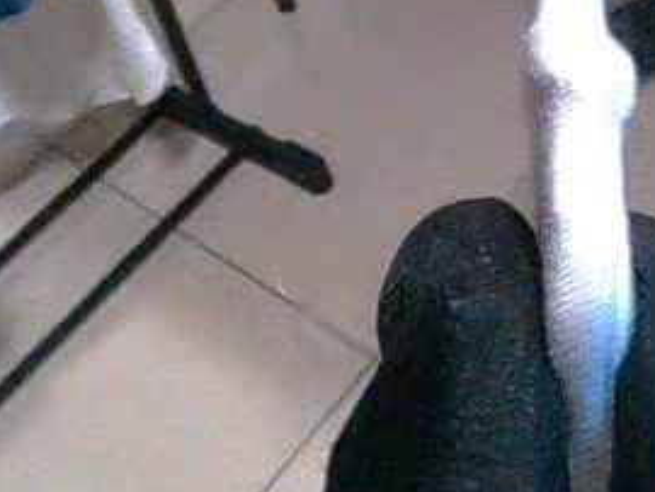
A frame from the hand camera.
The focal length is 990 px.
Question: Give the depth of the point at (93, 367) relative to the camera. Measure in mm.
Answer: 1087

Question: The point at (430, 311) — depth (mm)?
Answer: 73

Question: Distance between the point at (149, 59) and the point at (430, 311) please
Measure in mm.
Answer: 910

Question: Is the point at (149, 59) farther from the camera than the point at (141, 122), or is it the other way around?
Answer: point at (141, 122)

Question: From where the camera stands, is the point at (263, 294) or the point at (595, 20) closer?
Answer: point at (595, 20)

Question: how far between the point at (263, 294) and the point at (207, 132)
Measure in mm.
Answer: 241

